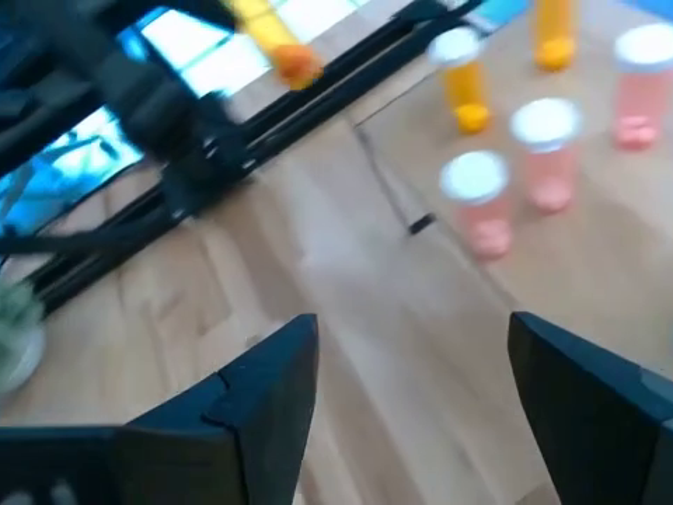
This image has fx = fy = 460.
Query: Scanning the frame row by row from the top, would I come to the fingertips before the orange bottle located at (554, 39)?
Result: no
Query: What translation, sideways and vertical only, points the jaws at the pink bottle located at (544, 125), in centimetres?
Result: right by 6.4, then up by 3.8
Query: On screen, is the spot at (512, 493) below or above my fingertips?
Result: below
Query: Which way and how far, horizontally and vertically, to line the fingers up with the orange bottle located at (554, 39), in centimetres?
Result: right by 10.2, then up by 8.2
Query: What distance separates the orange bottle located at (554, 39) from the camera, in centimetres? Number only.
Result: 28.8
